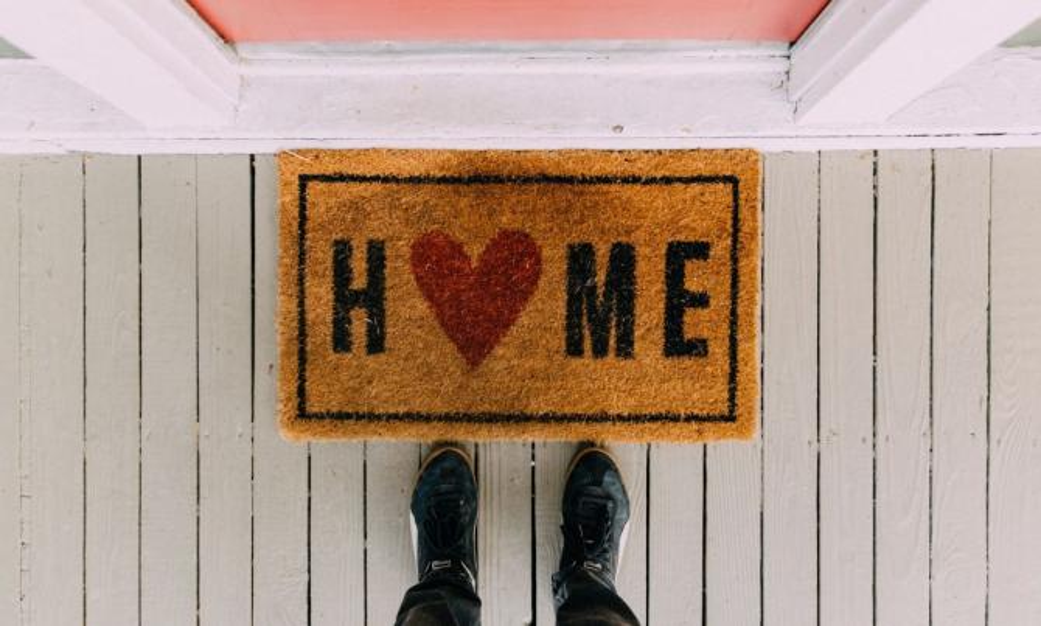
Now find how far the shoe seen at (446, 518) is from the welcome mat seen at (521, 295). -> 0.37 meters
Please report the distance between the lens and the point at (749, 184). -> 1.51 meters
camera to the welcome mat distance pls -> 1.53 meters
